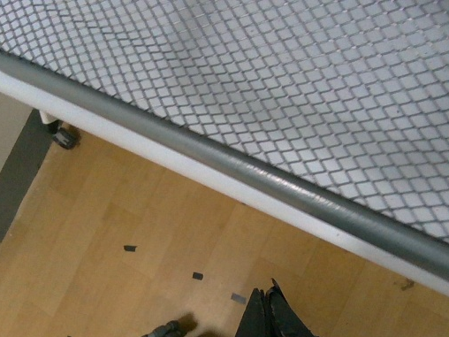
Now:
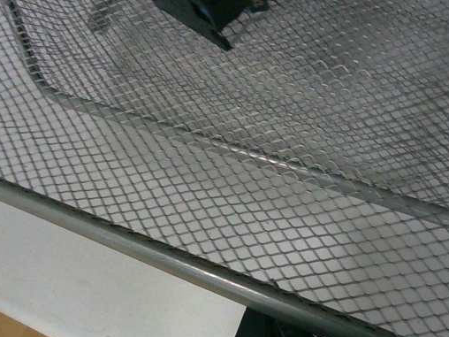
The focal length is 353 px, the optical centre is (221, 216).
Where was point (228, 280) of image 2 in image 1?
moved
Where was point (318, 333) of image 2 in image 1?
on the gripper
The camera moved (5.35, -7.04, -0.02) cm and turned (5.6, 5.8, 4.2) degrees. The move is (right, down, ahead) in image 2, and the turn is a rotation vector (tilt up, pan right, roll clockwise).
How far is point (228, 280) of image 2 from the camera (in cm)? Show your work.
Same point in image 1: it moved, so can't triangulate
Depth by eye ~ 8.0 cm
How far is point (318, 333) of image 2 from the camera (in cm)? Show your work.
Same point in image 1: it moves with the camera, so can't triangulate
Depth by eye ~ 7.7 cm
